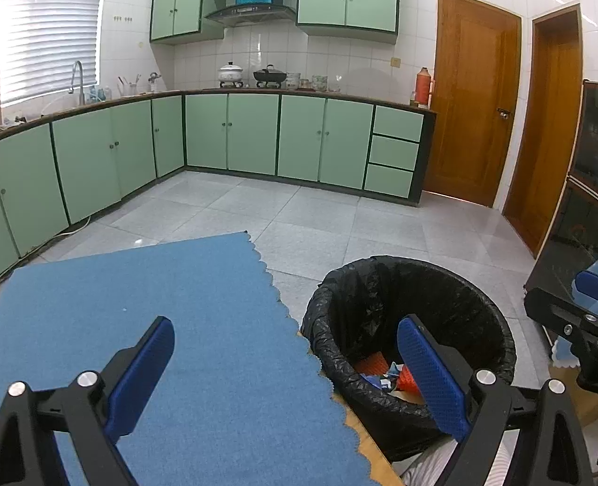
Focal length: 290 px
The camera is separated from the spot at 193,95 by 2.13 m.
The distance from the camera to the spot at 319,270 is 1.36 m.
The spot at 363,218 appears at a camera distance of 1.89 m.
The camera is separated from the spot at 470,75 by 1.87 m.
